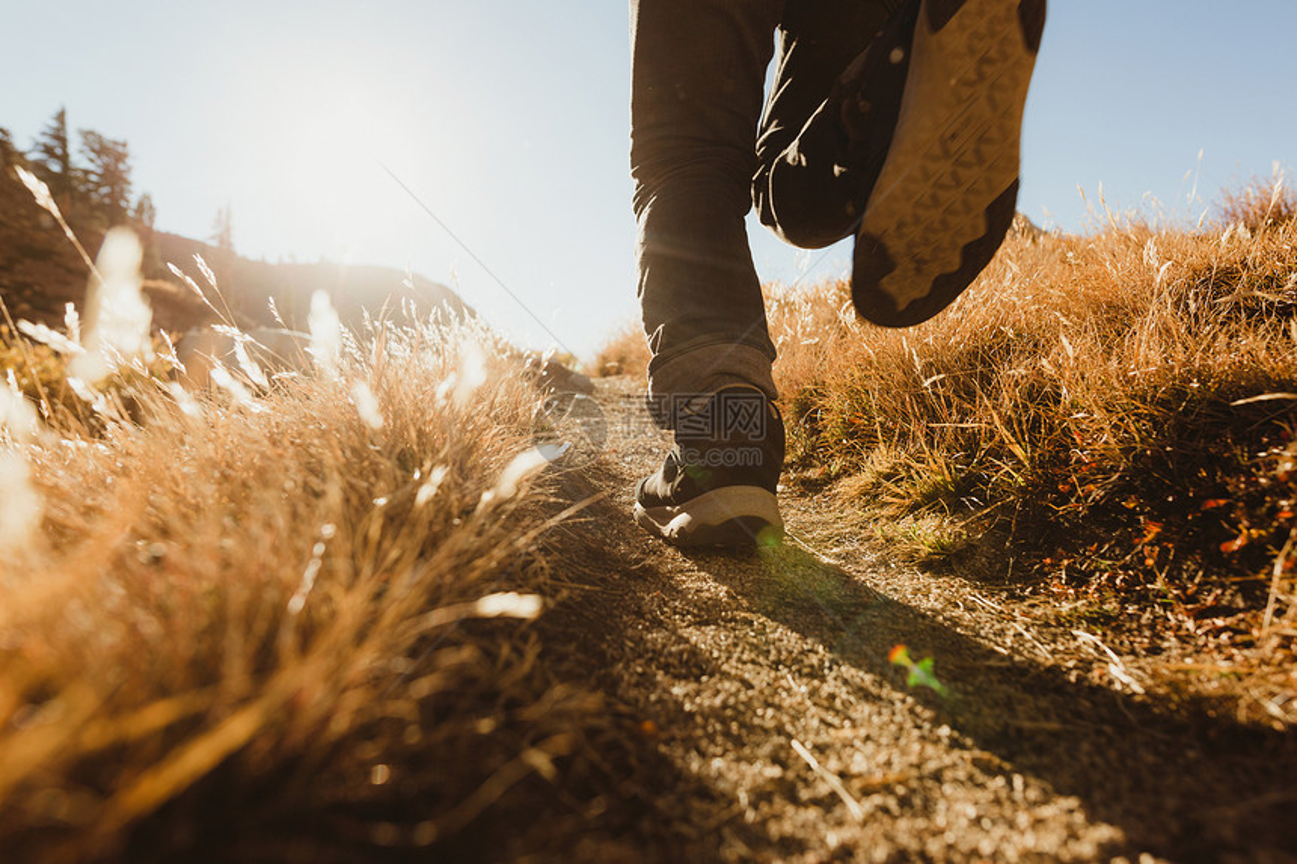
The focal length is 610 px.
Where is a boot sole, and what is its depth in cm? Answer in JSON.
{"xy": [718, 519], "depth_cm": 47.0}
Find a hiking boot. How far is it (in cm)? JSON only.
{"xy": [718, 474], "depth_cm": 46.8}
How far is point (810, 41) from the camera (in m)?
0.53
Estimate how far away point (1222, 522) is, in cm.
38.3
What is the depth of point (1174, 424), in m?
0.43
